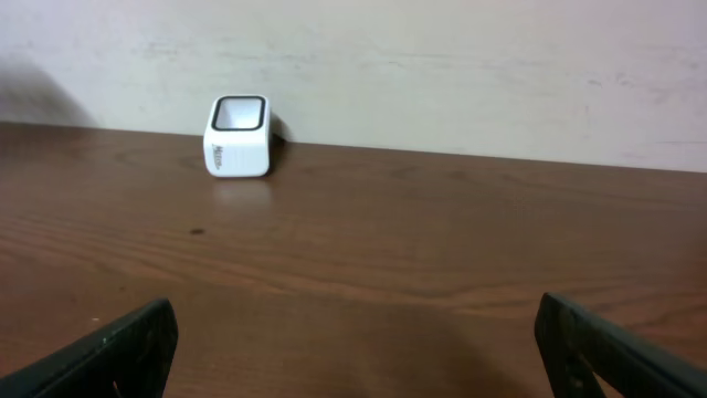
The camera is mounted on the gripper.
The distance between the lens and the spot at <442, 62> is 528 millimetres.
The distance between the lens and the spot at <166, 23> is 551 millimetres.
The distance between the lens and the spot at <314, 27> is 525 millimetres.
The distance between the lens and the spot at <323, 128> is 604 millimetres.
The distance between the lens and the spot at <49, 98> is 644 millimetres.
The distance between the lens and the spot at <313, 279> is 338 millimetres.
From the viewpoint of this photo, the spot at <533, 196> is 482 millimetres away.
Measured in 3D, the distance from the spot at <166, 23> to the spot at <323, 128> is 290 millimetres.
